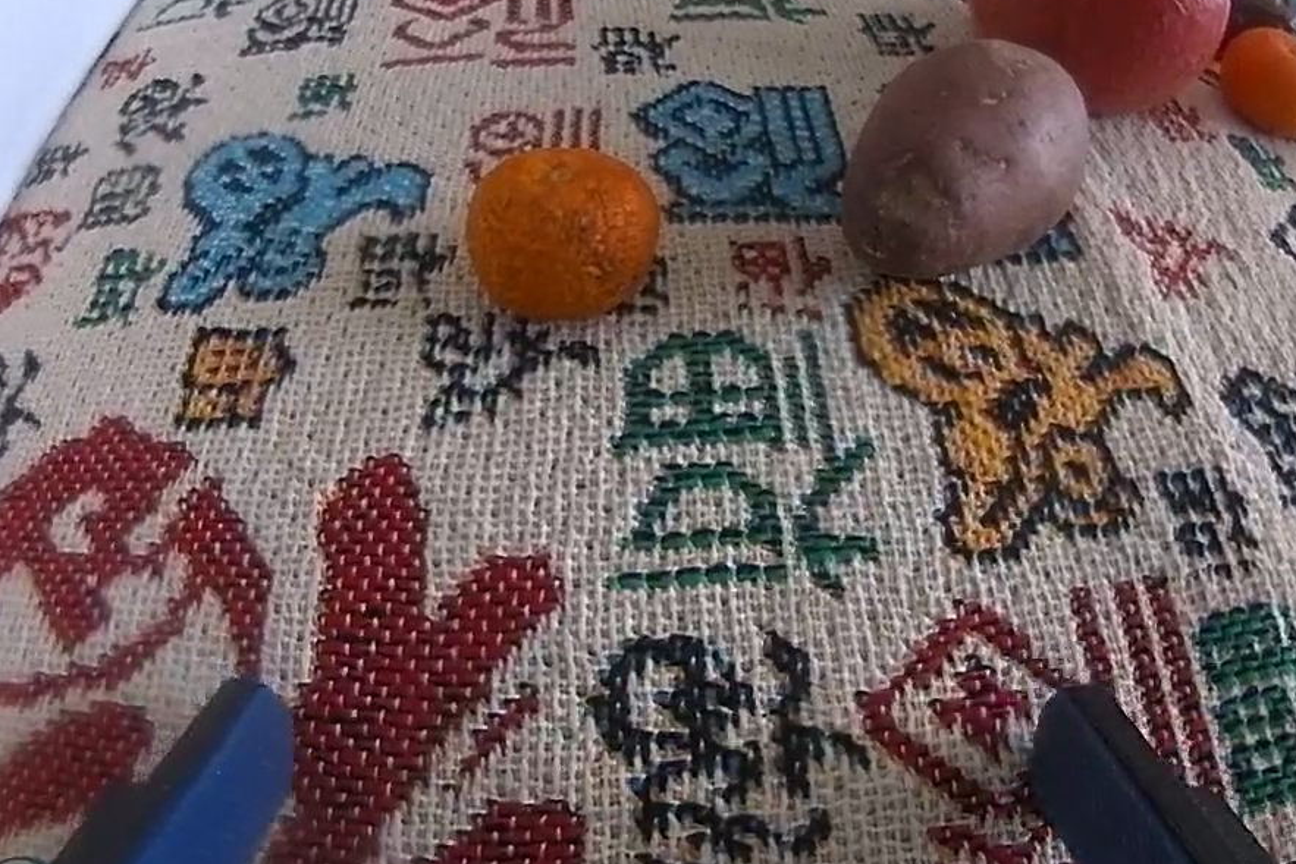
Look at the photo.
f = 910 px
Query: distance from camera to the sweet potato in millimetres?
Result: From where the picture was taken, the sweet potato is about 133 mm away.
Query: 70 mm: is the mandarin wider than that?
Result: No.
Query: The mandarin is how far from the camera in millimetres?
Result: The mandarin appears at a camera distance of 139 mm.
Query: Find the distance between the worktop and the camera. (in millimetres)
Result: The z-distance from the camera to the worktop is 134 mm.
